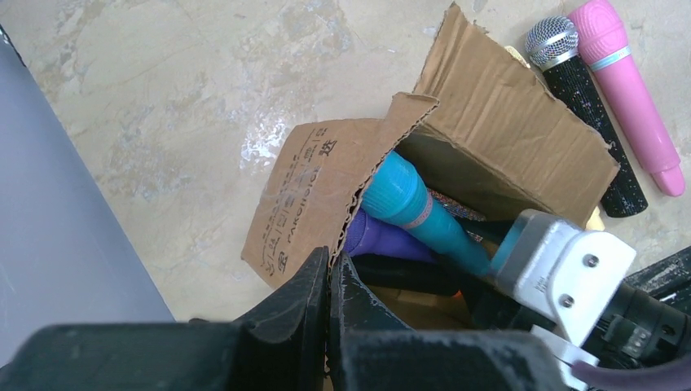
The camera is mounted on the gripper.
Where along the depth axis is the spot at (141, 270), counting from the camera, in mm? approx. 474 mm
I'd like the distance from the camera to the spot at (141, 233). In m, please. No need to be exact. approx. 0.47 m
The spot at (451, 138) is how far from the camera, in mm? approx. 211 mm
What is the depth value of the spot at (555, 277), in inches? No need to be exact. approx. 6 in
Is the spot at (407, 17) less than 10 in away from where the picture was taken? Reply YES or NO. NO
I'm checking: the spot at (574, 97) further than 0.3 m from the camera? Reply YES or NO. YES
